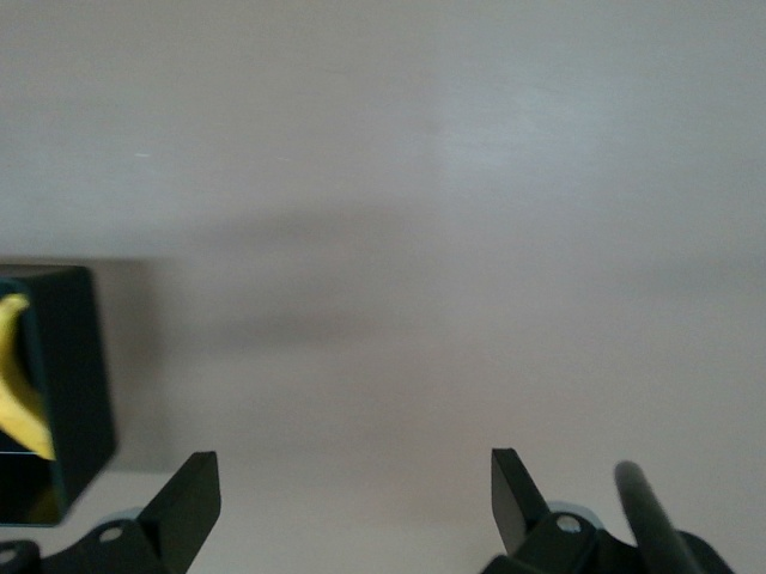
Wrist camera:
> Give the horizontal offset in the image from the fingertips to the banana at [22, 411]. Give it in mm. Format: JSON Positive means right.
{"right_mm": -323}
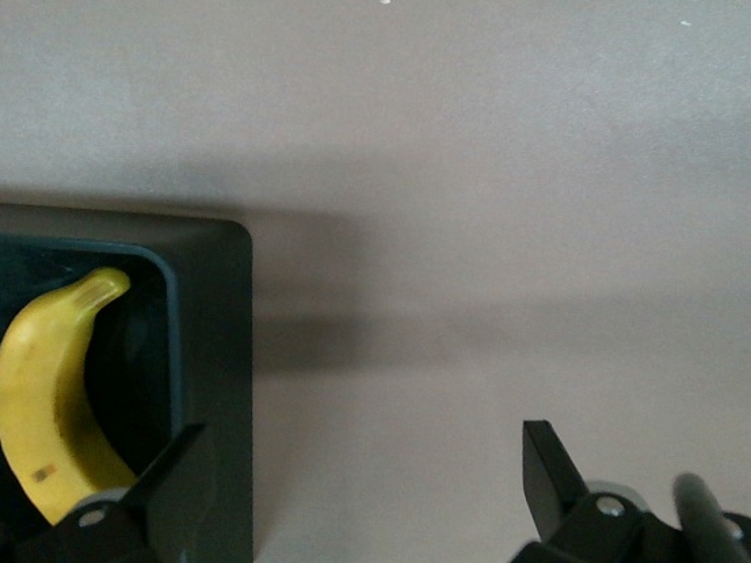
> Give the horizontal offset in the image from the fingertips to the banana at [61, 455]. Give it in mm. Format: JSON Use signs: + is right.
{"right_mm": -154}
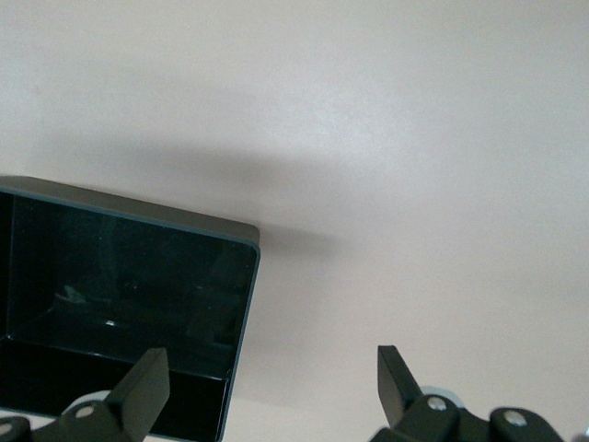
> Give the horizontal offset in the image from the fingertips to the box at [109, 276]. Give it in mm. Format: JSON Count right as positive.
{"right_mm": -219}
